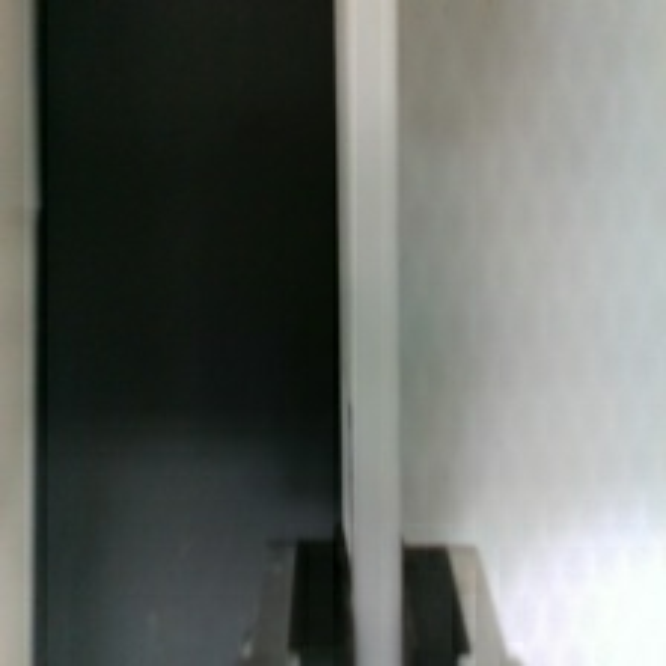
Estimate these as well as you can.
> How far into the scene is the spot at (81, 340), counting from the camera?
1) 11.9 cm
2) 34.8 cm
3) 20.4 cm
1)
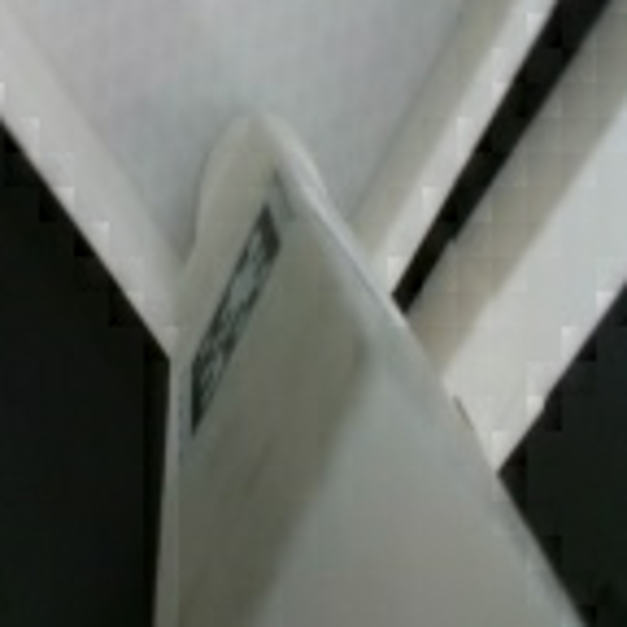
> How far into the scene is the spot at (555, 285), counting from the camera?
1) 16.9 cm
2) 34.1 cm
1)
